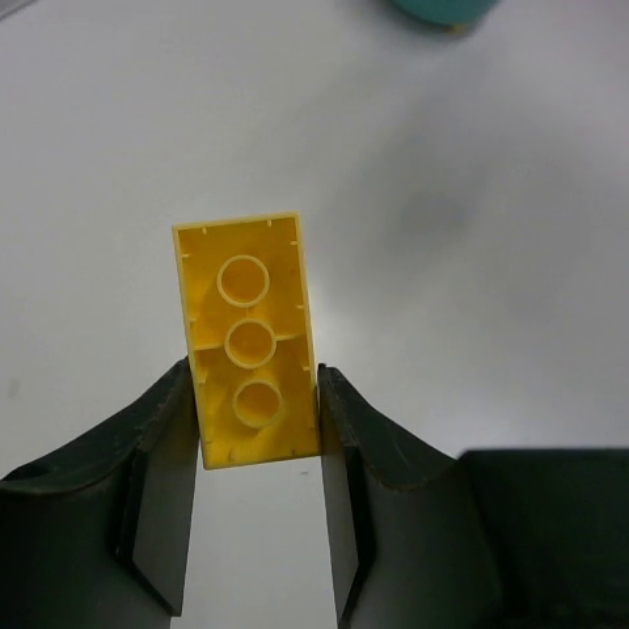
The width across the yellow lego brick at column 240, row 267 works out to 3.1cm.
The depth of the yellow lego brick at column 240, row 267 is 12.7cm.
